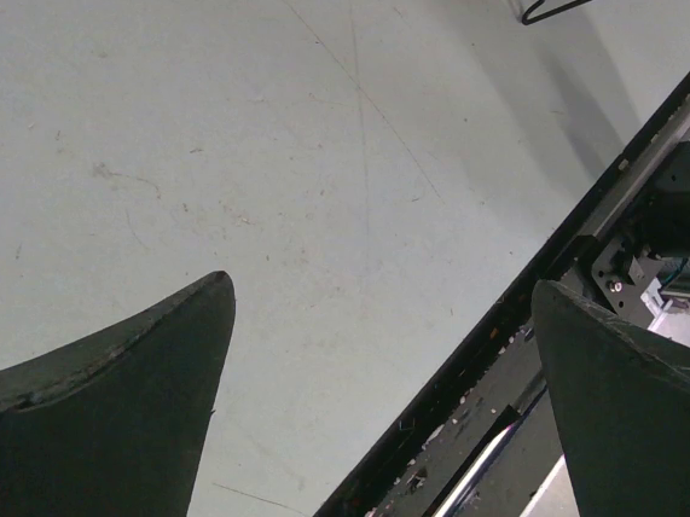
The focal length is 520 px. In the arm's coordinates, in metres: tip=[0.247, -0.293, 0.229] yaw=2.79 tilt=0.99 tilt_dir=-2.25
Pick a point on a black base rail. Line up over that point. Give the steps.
Black base rail: at (520, 290)
Spot straight below the gripper: (239, 267)
Offset right in the image ~ 0.241 m
Offset up in the image ~ -0.024 m
Image right, in the arm's axes = (cos(yaw), sin(yaw)) = (cos(2.79), sin(2.79)) = (-0.939, 0.344)
Image up, in the arm's axes = (-sin(yaw), cos(yaw)) = (-0.344, -0.939)
Move = offset right * image right + offset up * image up = 0.241 * (-0.939, 0.344) + (-0.024) * (-0.344, -0.939) = (-0.218, 0.105) m
Goal = tip + move = (0.247, -0.293) + (-0.218, 0.105) = (0.029, -0.188) m
Distance to move = sqrt((-0.218)**2 + 0.105**2) = 0.242 m
Lined up before the move (within 0.02 m)? 0.242 >= 0.02, so no
